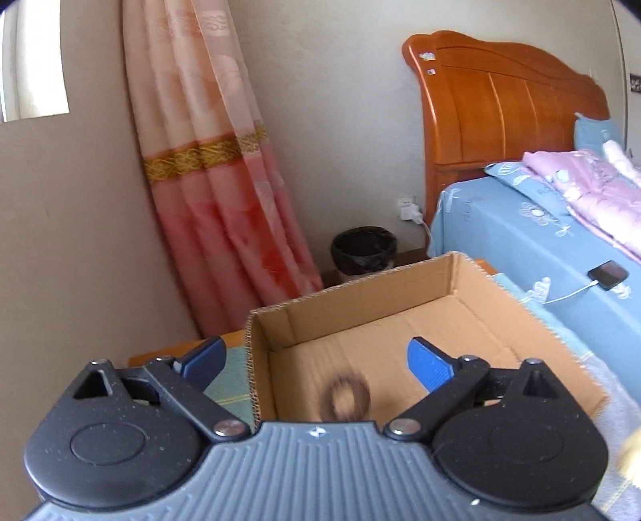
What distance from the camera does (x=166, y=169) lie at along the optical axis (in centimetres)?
59.4

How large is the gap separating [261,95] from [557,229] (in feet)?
3.493

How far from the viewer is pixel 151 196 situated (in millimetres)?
629

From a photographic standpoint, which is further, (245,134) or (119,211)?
(245,134)

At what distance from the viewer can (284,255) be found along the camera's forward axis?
803mm

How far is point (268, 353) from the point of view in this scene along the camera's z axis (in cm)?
32.5

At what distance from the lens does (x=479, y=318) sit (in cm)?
30.9

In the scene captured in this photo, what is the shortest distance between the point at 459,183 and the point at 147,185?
1.036 metres

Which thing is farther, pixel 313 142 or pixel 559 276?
pixel 313 142

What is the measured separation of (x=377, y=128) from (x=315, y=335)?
99.9 centimetres

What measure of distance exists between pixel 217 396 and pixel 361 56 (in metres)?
1.161

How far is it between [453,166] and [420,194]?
10.65 inches

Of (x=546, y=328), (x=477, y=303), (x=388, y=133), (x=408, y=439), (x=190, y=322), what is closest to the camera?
(x=408, y=439)

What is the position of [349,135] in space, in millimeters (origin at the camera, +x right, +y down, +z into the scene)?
(124, -514, 1060)

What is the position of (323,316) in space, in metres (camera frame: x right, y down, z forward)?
(0.007, 0.051, 0.323)

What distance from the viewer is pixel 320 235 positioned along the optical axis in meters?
1.226

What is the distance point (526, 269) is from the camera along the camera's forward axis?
678mm

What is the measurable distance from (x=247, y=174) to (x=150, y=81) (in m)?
0.339

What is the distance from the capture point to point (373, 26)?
85.0 centimetres

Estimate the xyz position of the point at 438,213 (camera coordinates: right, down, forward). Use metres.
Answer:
(0.466, -0.213, 1.060)

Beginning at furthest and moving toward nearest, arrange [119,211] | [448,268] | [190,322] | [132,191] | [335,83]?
[335,83] > [190,322] > [132,191] > [119,211] > [448,268]

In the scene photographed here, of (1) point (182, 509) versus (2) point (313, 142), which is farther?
(2) point (313, 142)

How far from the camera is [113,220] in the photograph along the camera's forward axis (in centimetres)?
42.4
